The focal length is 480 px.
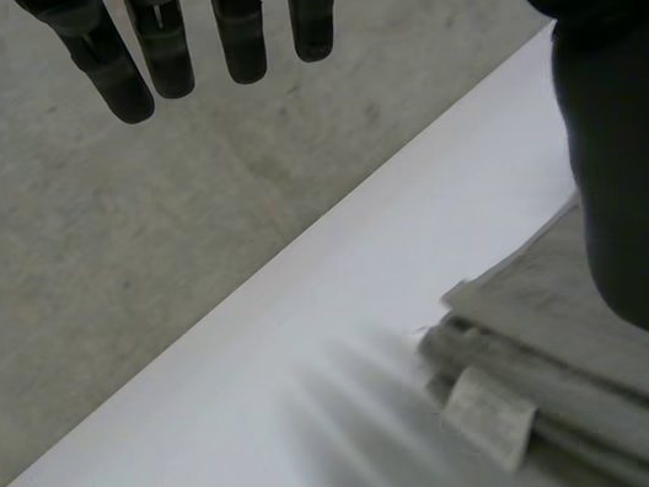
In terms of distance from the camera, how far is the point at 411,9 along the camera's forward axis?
73.1 cm

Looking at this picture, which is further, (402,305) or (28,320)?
(28,320)

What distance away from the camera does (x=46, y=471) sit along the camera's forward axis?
1.777 feet

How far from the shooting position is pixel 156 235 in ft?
2.063

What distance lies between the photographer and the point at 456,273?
346 millimetres

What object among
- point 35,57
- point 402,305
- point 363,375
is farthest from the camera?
point 35,57

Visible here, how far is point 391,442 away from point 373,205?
373 mm

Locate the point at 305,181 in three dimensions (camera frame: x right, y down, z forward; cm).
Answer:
(-2.7, -8.9, 69.6)

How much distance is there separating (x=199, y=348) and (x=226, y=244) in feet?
0.530

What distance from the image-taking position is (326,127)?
700mm

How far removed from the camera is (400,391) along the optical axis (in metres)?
0.282

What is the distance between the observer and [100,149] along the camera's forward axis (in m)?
0.595

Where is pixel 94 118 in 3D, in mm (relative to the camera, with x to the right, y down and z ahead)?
(-283, -154, 589)

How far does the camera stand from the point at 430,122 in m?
0.758

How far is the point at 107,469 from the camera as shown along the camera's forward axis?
1.457 ft

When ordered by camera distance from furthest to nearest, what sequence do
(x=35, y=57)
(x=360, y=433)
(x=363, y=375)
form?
(x=35, y=57) > (x=363, y=375) > (x=360, y=433)

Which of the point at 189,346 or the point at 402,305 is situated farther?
the point at 189,346

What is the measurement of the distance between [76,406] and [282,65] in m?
0.526

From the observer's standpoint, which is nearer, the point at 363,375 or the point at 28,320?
the point at 363,375

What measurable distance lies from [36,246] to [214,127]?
265 mm

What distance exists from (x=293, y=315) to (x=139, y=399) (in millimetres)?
220

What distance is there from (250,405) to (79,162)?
393mm

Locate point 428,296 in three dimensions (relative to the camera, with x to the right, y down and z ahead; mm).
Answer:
(74, 38, 344)
